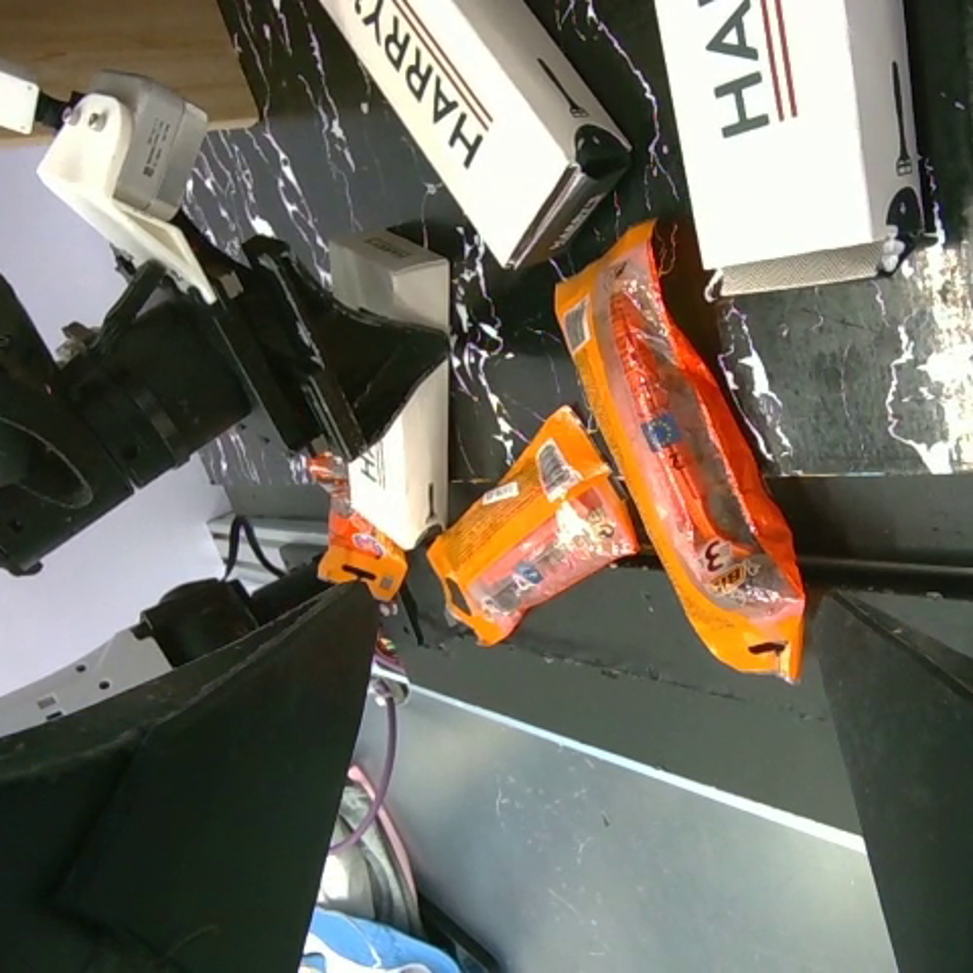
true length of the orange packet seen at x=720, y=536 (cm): 17.5
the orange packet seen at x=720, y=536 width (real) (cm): 4.7
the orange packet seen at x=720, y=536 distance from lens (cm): 29.6
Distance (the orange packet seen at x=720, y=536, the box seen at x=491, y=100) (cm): 17.6
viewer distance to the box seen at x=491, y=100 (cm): 27.8
